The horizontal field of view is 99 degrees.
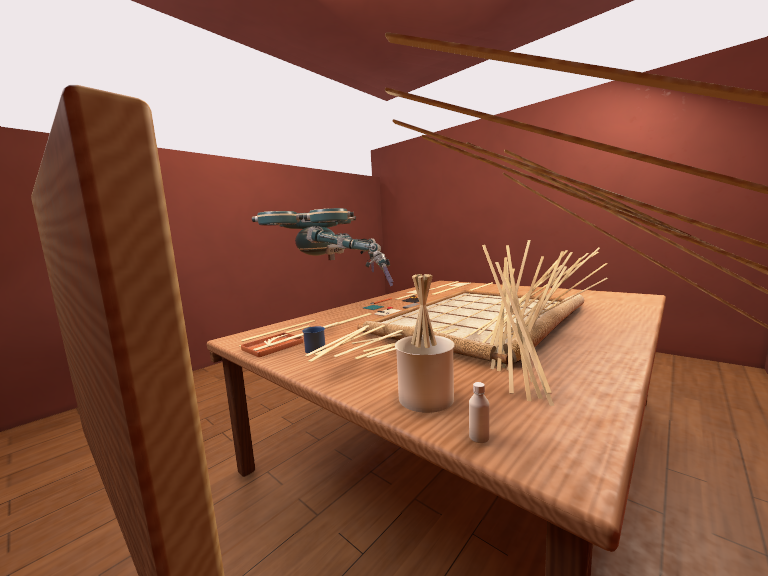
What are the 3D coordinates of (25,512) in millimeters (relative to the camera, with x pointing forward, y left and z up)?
(1520, 1662, -1041)

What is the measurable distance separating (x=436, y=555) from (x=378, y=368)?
74.4 cm

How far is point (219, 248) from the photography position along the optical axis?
3.19 metres

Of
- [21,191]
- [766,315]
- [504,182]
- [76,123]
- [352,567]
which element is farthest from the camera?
[504,182]

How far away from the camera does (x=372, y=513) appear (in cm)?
141.5

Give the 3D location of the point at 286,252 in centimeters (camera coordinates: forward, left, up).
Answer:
(374.2, 111.3, 40.5)

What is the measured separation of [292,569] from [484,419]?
1040 mm

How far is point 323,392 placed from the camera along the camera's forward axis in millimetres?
1001

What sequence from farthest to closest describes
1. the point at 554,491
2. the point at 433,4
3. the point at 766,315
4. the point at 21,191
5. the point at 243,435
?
the point at 433,4
the point at 766,315
the point at 21,191
the point at 243,435
the point at 554,491

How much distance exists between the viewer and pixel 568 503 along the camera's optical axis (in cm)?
55.8

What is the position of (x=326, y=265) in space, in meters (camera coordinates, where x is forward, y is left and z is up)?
(4.183, 0.734, 0.287)

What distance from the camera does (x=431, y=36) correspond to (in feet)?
11.30

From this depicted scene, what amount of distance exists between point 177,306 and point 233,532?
1497 millimetres

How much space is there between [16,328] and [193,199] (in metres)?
1.53

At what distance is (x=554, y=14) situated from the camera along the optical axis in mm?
3191

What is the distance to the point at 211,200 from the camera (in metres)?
3.11

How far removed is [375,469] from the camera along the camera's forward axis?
1.68 metres

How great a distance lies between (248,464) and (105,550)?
1.889 feet

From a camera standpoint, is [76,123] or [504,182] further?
[504,182]

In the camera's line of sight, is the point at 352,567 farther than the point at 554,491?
Yes

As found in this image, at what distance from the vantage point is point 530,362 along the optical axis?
1042 mm

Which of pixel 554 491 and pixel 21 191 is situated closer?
pixel 554 491

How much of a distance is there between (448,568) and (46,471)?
2170mm
